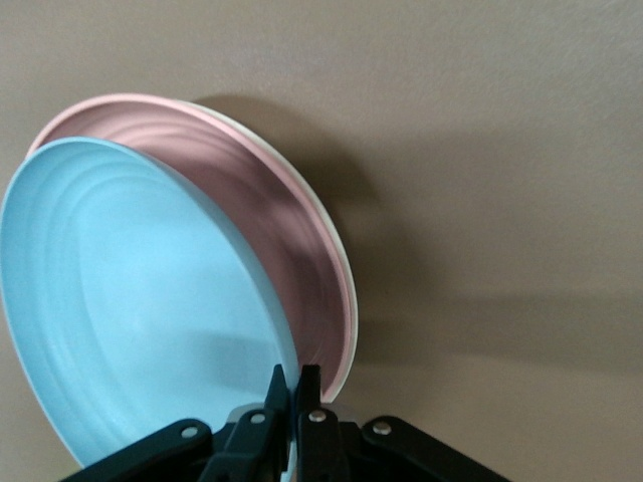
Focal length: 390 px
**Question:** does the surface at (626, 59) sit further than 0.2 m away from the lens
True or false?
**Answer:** false

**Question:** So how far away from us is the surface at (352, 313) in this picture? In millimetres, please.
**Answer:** ~178 mm

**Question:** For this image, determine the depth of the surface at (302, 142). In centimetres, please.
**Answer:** ~17.9 cm

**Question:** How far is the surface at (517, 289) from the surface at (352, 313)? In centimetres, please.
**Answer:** ~7.2 cm

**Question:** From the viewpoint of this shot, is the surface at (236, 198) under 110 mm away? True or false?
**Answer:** false

